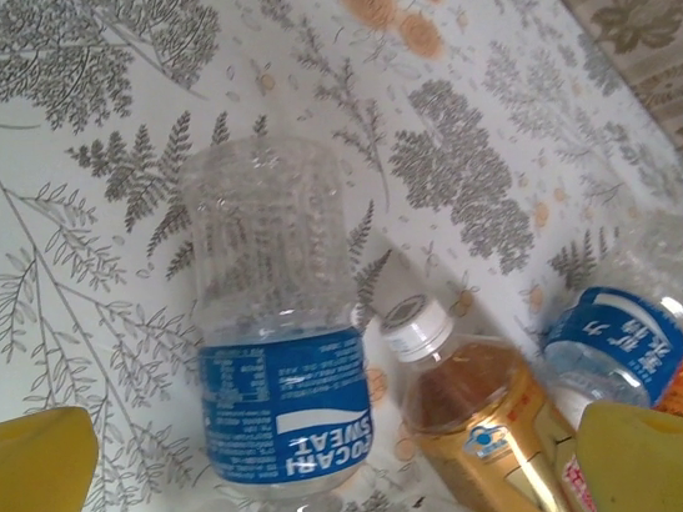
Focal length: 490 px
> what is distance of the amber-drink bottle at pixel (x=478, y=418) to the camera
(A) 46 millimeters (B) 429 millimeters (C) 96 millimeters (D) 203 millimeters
(D)
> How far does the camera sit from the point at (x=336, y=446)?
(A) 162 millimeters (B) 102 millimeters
(A)
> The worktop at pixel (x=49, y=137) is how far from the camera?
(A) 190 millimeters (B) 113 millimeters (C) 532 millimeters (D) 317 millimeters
(A)
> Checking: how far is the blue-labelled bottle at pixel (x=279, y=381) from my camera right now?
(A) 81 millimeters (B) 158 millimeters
(B)
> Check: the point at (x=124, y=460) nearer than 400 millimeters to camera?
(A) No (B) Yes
(B)
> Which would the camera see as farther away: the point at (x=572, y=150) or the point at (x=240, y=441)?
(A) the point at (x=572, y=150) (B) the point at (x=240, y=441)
(A)
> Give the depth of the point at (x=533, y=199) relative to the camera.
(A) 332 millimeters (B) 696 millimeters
(A)
